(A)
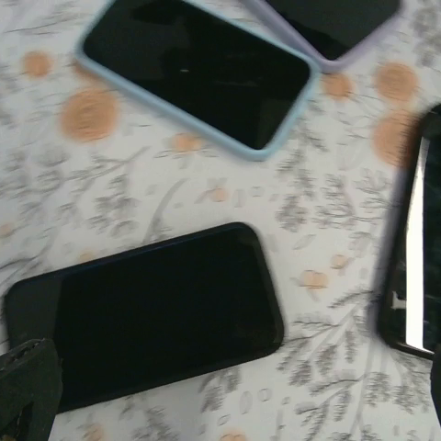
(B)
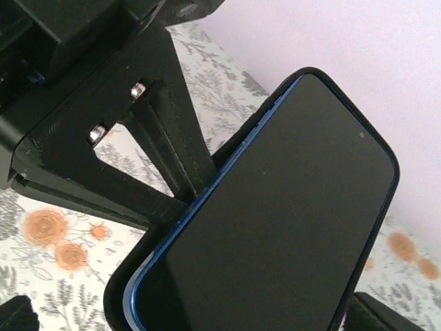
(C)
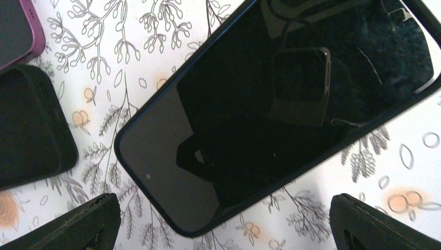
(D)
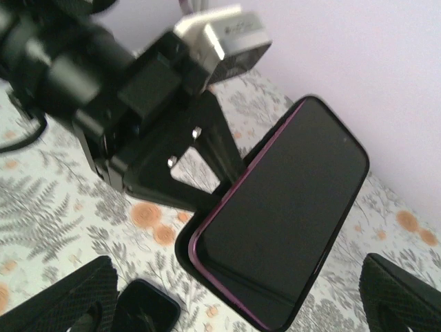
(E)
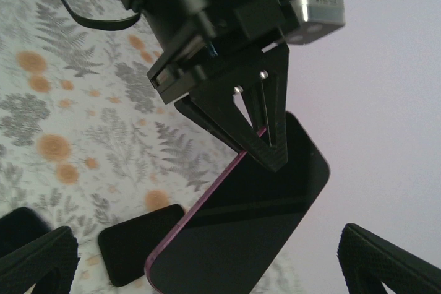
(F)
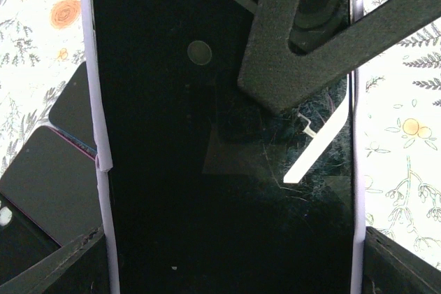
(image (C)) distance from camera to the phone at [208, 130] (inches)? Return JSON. {"result_in": 4.5}
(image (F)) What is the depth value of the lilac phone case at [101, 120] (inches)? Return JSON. {"result_in": 3.2}
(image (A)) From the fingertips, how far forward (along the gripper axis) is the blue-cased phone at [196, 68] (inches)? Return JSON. {"result_in": 7.9}
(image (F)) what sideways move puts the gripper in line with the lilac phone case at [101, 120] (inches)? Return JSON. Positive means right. {"right_in": -1.4}
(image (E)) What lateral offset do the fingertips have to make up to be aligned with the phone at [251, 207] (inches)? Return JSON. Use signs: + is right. {"right_in": 1.1}
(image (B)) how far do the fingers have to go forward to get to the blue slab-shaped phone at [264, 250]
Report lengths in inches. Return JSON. {"result_in": 2.0}
